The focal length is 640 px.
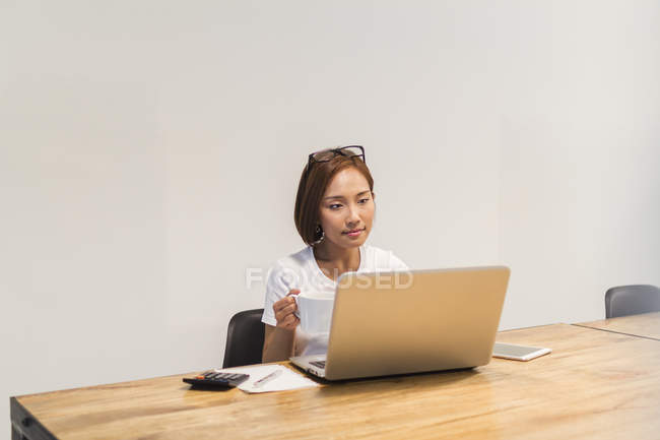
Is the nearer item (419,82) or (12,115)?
(12,115)

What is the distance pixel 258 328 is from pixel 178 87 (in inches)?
47.9

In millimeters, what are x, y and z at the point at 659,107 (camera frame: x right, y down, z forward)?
(2228, -762, 4328)

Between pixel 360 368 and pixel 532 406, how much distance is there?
1.15 feet

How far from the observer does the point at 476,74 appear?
140 inches

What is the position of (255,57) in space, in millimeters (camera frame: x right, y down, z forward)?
(-339, -737, 2904)

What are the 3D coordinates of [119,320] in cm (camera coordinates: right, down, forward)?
(-87, 42, 265)

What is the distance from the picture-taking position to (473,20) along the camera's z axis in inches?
140

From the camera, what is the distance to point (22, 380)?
248 cm

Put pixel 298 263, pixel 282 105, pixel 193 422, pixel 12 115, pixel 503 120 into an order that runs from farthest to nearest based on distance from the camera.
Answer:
pixel 503 120, pixel 282 105, pixel 12 115, pixel 298 263, pixel 193 422

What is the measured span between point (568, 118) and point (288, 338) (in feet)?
9.11

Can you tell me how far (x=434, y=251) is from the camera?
3.46 meters

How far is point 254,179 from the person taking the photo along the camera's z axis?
292cm

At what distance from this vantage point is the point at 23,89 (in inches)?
95.7

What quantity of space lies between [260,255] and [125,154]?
75 cm

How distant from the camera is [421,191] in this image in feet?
11.2

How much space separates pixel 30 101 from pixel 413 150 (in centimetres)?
184

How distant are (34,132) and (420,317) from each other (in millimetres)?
1827

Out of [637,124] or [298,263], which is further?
[637,124]

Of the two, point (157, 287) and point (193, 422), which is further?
point (157, 287)

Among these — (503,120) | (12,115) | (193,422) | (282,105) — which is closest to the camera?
(193,422)

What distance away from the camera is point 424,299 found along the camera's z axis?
4.27ft

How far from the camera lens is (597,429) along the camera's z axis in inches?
42.4
